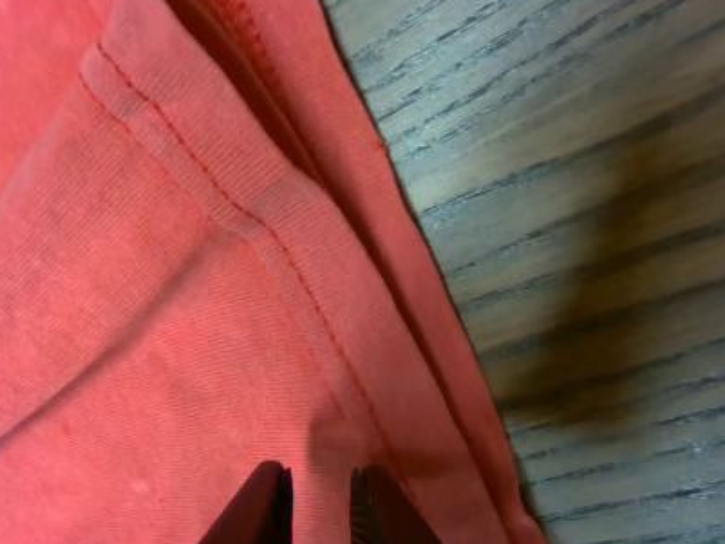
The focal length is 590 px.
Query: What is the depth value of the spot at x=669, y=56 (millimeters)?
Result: 86
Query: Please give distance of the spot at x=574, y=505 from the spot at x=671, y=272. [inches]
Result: 1.7
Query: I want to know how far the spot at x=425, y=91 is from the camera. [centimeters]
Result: 9.6
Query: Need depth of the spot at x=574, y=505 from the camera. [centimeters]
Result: 10.5
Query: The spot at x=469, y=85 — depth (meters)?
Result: 0.094
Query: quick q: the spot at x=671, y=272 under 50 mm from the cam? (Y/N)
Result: N.
